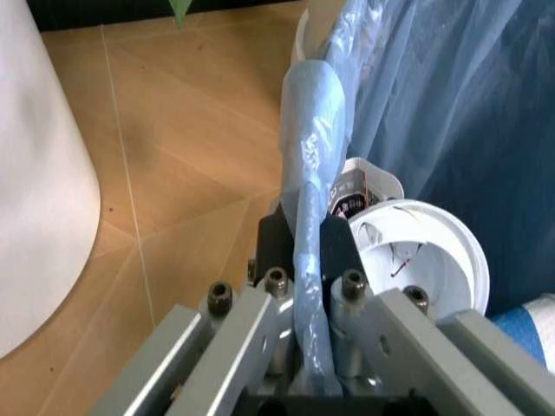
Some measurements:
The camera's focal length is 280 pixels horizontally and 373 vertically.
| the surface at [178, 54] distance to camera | 0.672m. |
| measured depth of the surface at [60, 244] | 0.375m. |
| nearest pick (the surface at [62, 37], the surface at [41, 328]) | The surface at [41, 328]. |
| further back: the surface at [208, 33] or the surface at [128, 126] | The surface at [208, 33]. |
